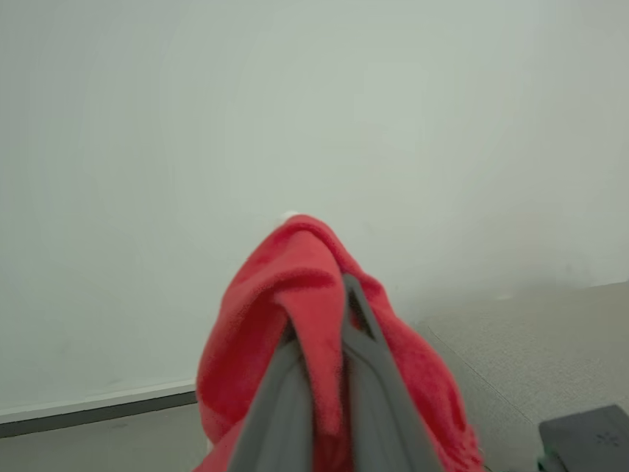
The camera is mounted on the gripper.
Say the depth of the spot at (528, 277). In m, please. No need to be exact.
1.16 m

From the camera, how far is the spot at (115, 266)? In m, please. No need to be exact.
0.64 m

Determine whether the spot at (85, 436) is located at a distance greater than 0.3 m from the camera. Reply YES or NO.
YES

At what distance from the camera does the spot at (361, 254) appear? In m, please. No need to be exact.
0.84 m

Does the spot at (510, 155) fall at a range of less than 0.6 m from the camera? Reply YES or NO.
NO

